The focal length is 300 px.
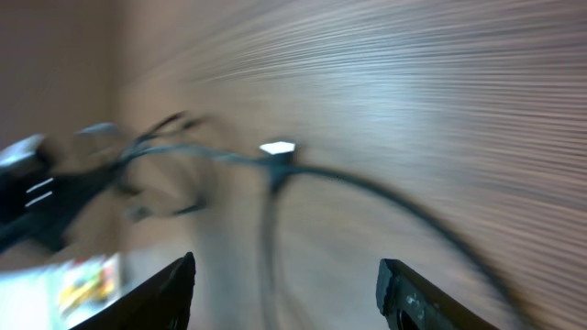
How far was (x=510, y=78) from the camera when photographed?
0.377 ft

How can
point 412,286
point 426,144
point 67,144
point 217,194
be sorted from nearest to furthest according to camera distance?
point 412,286 → point 426,144 → point 217,194 → point 67,144

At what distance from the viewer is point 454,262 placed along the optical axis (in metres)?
0.137

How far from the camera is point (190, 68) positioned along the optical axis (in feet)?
1.247

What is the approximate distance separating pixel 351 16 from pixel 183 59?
290 millimetres

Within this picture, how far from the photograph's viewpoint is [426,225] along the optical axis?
147 millimetres

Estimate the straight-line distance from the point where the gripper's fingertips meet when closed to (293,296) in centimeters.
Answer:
16.0

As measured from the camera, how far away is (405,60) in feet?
0.488

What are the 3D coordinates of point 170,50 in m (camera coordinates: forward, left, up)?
(0.439, 0.179, 0.169)

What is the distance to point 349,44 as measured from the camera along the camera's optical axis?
176 mm

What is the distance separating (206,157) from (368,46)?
245 mm

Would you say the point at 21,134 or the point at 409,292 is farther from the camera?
the point at 21,134

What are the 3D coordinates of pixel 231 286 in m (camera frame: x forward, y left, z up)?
(0.328, 0.065, -0.135)

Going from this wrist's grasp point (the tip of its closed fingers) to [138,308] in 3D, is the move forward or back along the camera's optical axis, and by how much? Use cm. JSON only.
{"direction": "back", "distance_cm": 3.3}

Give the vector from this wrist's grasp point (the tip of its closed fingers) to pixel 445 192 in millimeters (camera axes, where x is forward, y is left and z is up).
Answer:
(43, -73, 22)

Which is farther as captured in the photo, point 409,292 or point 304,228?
point 304,228

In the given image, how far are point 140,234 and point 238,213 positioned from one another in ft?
1.731

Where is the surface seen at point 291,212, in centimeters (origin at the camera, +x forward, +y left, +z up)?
(23.3, -0.1, -3.7)

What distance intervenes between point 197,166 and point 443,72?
1.033 ft

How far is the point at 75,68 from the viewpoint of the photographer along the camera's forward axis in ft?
2.492

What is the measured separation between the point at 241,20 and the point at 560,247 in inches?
10.72

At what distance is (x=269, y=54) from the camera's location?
9.52 inches

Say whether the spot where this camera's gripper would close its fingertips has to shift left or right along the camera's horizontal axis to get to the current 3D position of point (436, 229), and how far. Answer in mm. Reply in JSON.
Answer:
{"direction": "right", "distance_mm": 71}

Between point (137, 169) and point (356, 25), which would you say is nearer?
point (356, 25)

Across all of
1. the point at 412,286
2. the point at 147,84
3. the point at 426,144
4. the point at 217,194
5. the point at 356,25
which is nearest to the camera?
the point at 412,286

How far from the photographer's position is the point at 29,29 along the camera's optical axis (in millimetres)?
698

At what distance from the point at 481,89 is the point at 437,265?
83 millimetres
